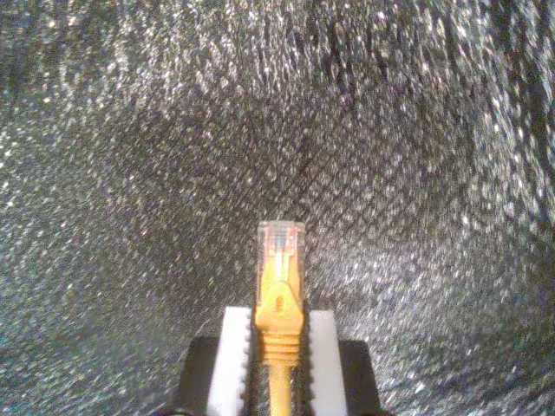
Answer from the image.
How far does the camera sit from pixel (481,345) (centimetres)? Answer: The camera is 32.5cm from pixel (481,345).
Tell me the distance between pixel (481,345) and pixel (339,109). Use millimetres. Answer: Just about 168mm.
